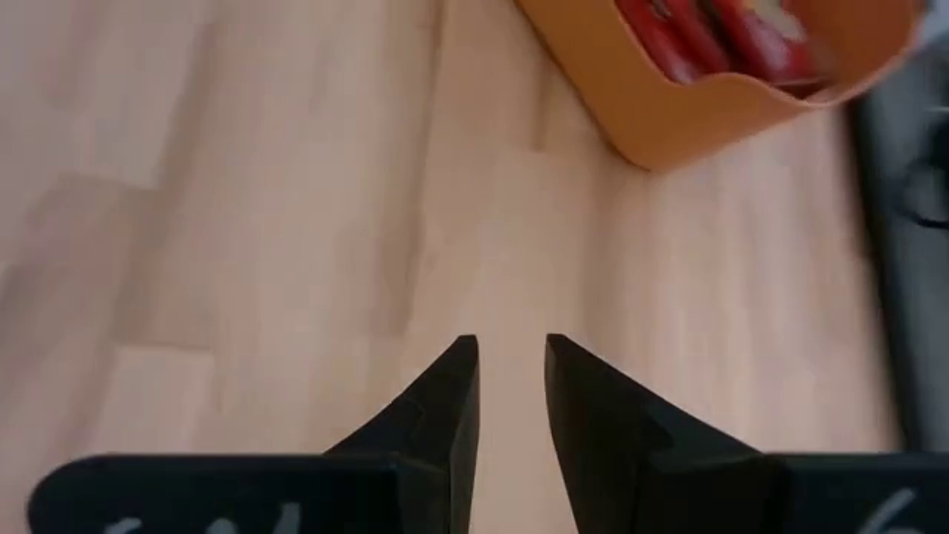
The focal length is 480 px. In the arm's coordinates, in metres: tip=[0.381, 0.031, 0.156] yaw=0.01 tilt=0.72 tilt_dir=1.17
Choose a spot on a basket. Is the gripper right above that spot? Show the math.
Basket: pixel (697, 126)
Going straight down, the gripper lands at: (391, 385)
Offset right in the image ≈ 0.167 m
Offset up in the image ≈ 0.153 m
Image right, in the arm's axes = (cos(yaw), sin(yaw)) = (cos(0.01), sin(0.01)) = (1.000, 0.010)
Image up, in the arm's axes = (-sin(yaw), cos(yaw)) = (-0.010, 1.000)
Move = offset right · image right + offset up · image up = 0.167 · (1.000, 0.010) + 0.153 · (-0.010, 1.000) = (0.165, 0.155) m
Goal = tip + move = (0.381, 0.031) + (0.165, 0.155) = (0.546, 0.186) m
Distance to move = √(0.165² + 0.155²) = 0.226 m
Lined up (within 0.02 m)? 0.226 ≥ 0.02, so no
